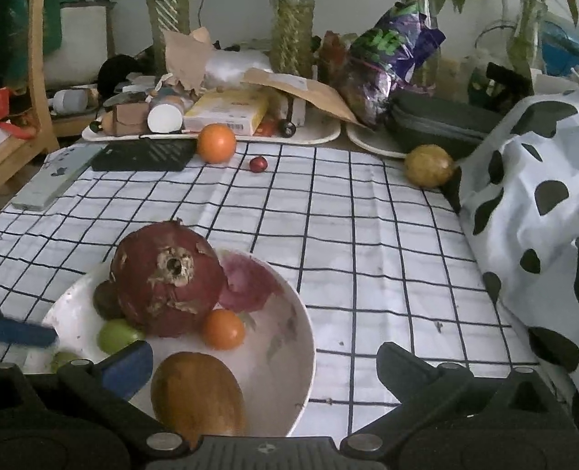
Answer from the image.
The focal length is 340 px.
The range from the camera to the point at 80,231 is 0.328 meters.
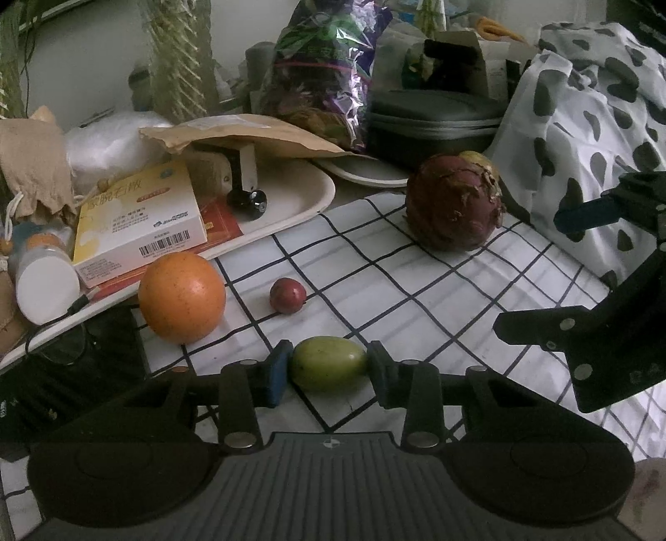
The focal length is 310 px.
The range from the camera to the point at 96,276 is 0.181 meters.
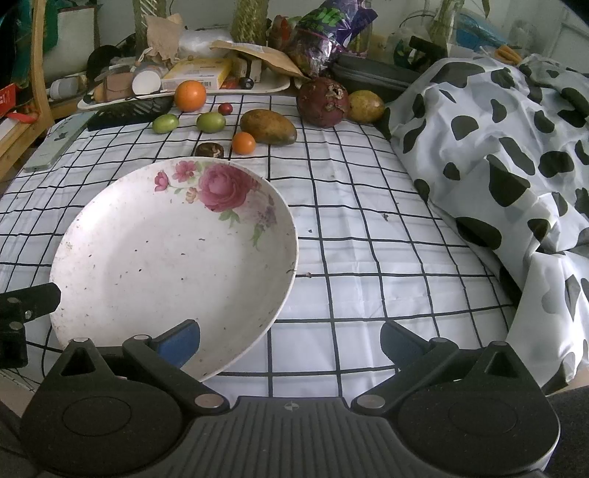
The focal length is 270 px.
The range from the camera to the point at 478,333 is 0.206 meters.
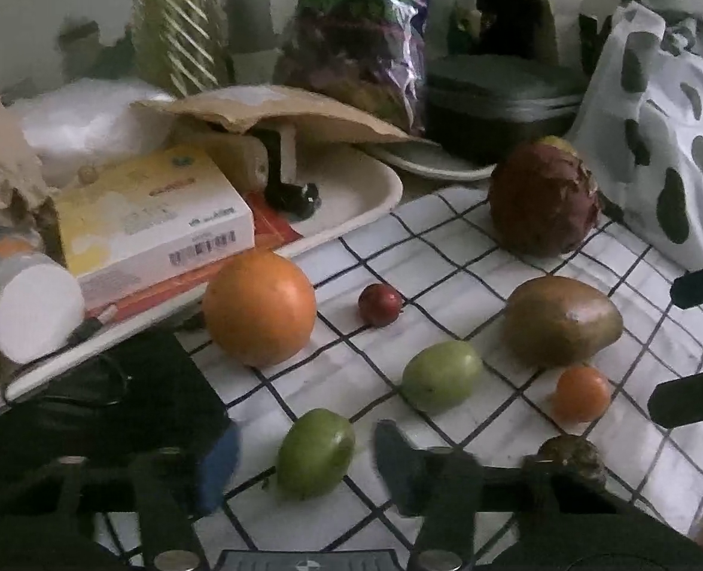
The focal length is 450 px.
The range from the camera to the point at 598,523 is 0.062 meters.
